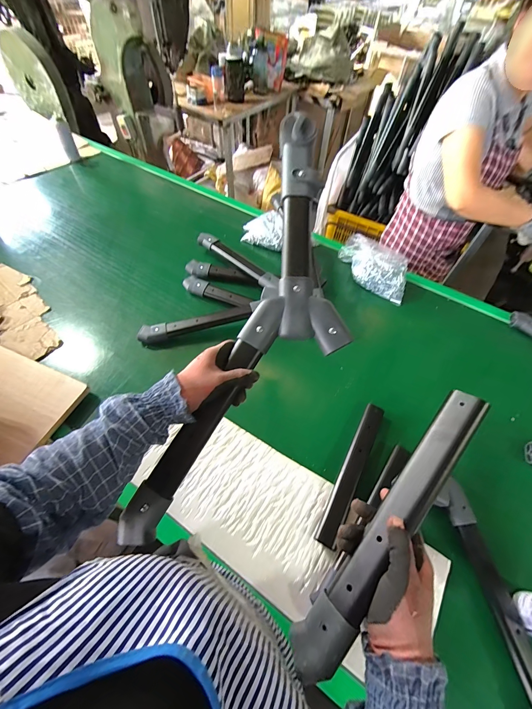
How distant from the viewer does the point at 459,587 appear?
0.546 metres

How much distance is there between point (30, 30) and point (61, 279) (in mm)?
1875

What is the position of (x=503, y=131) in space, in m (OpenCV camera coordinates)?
(0.681, -0.639, 0.846)

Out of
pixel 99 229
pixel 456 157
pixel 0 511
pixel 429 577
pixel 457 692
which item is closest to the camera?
pixel 0 511

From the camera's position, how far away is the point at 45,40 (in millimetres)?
1745

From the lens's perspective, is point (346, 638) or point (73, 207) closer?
point (346, 638)

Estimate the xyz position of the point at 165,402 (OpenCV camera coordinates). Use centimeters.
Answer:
(-13.6, 6.5, 39.7)

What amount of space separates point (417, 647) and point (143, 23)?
2199mm

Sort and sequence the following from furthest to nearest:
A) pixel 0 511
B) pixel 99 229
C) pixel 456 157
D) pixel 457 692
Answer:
pixel 99 229
pixel 456 157
pixel 457 692
pixel 0 511

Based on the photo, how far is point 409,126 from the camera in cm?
133.4

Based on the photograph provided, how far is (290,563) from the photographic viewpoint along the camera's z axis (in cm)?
55.9

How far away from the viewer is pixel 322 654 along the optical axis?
0.319 metres

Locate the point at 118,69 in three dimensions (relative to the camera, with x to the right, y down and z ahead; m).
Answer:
(-0.759, -1.464, 1.516)

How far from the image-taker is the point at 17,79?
5.842ft

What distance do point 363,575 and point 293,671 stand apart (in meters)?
0.124

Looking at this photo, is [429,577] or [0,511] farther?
[429,577]

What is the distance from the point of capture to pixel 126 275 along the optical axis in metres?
1.007

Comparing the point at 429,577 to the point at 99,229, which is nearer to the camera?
the point at 429,577

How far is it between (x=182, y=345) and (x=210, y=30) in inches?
96.72

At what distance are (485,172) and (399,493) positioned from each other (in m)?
1.017

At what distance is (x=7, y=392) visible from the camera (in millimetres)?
678

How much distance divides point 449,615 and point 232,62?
2.701 metres

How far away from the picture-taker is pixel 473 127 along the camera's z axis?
0.773 m
